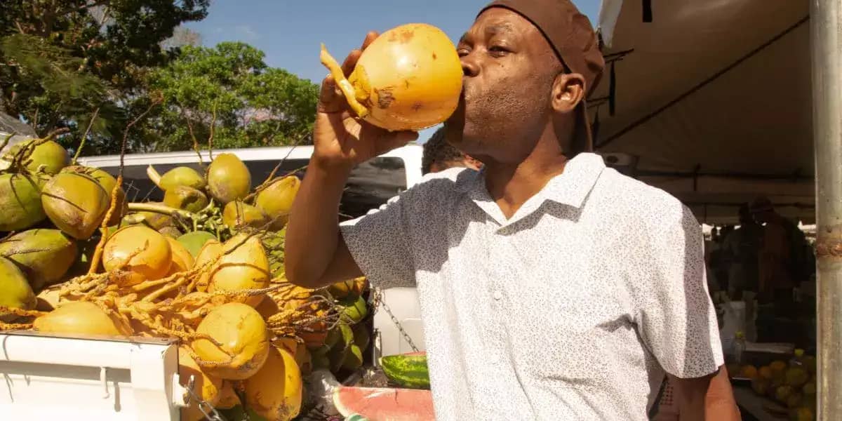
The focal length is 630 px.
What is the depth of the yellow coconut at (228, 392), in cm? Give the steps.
Endpoints: (227, 380), (227, 409)
Physical size ~ 10.4 cm
Size in the image = 409 - 380 = 29 px
Depth = focal length * physical size / size in the image = 630 * 10.4 / 29 = 225.9 cm
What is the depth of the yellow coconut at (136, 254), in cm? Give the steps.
Endpoints: (101, 254), (172, 254)
Physical size ~ 25.1 cm
Size in the image = 172 - 101 = 71 px
Depth = focal length * physical size / size in the image = 630 * 25.1 / 71 = 222.7 cm
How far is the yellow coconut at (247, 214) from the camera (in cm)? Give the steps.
Endpoints: (222, 217), (266, 217)
Physical size ~ 21.6 cm
Size in the image = 266 - 222 = 44 px
Depth = focal length * physical size / size in the image = 630 * 21.6 / 44 = 309.3 cm
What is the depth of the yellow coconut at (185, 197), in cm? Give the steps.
Endpoints: (164, 192), (208, 203)
Physical size ~ 22.9 cm
Size in the image = sqrt((208 - 164)**2 + (203 - 192)**2) = 45 px
Depth = focal length * physical size / size in the image = 630 * 22.9 / 45 = 320.6 cm
